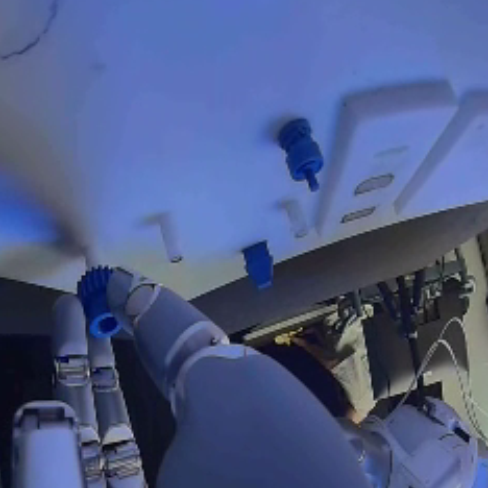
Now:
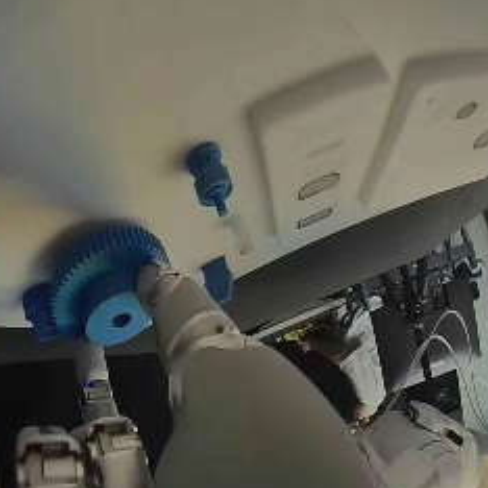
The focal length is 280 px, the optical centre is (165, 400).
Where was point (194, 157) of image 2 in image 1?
[288, 132]
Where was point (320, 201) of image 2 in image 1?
[368, 199]
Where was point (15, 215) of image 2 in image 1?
[109, 140]
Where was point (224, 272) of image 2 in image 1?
[265, 256]
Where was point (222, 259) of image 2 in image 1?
[263, 244]
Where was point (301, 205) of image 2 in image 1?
[353, 200]
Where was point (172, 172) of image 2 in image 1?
[265, 143]
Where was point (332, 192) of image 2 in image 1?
[381, 192]
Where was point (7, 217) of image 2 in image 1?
[100, 139]
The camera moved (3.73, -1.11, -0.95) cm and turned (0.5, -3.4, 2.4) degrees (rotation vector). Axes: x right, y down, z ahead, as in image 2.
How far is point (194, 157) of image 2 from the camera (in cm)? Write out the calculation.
Match in image 1: (288, 132)
Lens distortion: too large to triangulate
Depth by eye ≈ 8.7 cm
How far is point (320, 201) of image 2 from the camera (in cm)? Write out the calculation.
Match in image 1: (368, 199)
Lens distortion: too large to triangulate
Depth by eye ≈ 12.7 cm
